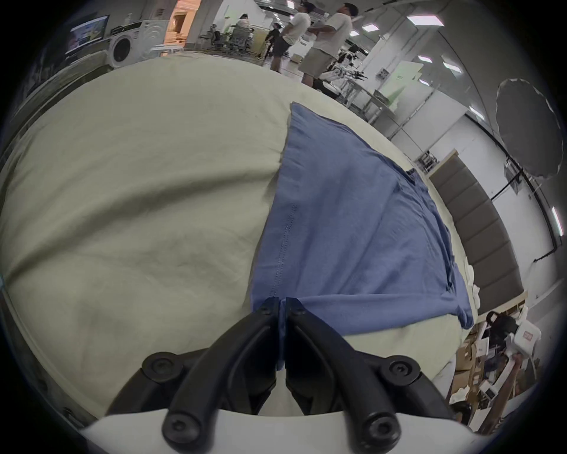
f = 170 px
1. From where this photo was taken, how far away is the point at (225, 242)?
0.114m.
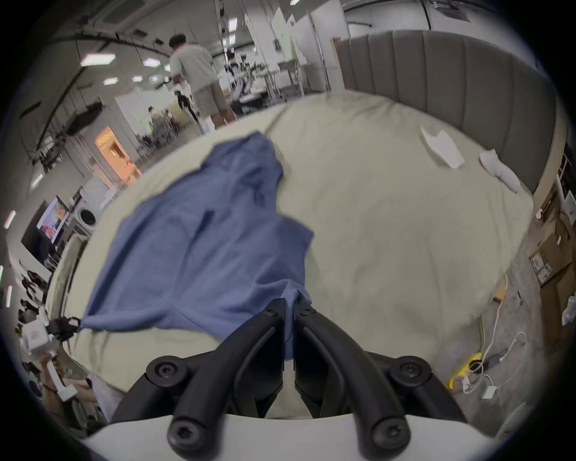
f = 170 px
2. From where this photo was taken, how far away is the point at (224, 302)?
0.175m.
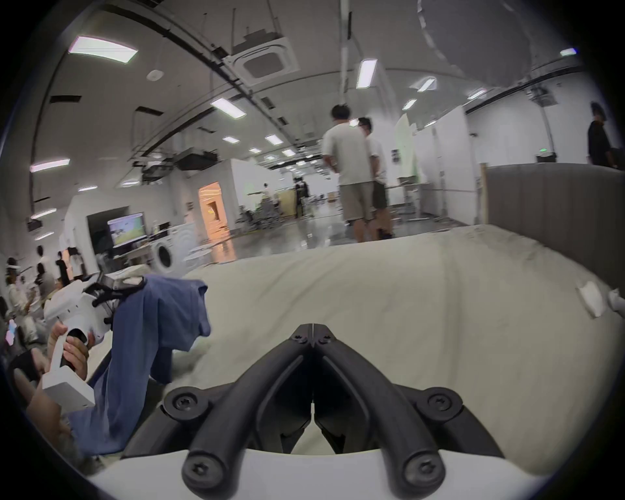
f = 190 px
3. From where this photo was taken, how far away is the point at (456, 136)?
1.808m.
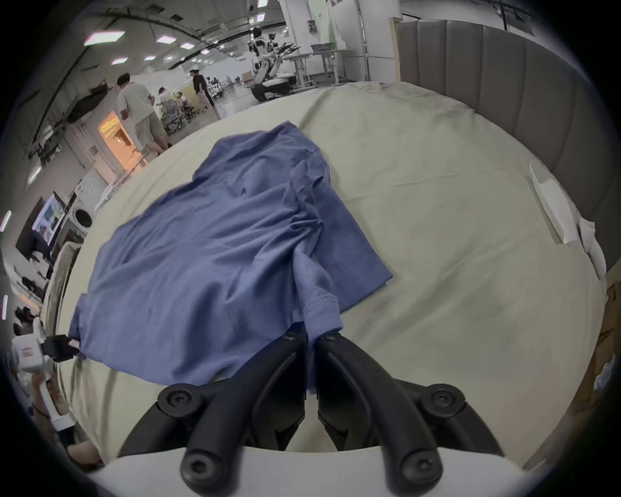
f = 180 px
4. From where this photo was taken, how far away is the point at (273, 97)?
2.521m.
